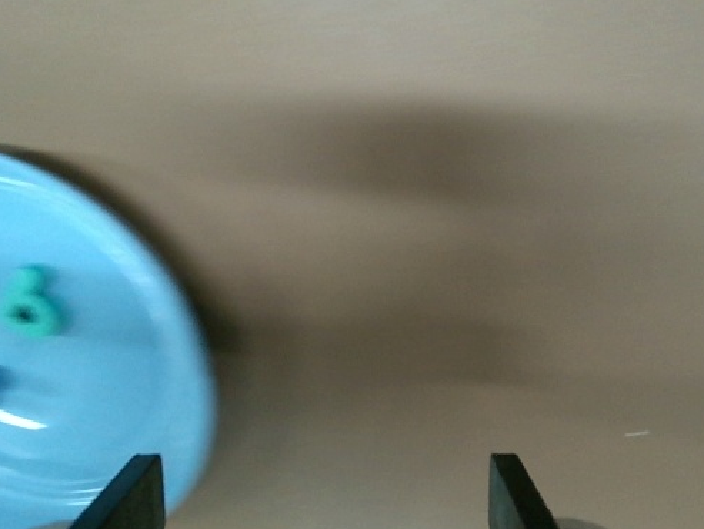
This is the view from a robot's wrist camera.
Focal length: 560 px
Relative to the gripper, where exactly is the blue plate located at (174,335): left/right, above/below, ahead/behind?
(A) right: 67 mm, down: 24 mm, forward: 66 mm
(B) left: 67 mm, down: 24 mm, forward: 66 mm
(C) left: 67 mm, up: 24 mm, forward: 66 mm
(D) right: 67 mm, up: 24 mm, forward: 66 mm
C
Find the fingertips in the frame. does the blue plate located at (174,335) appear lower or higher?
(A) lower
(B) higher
B
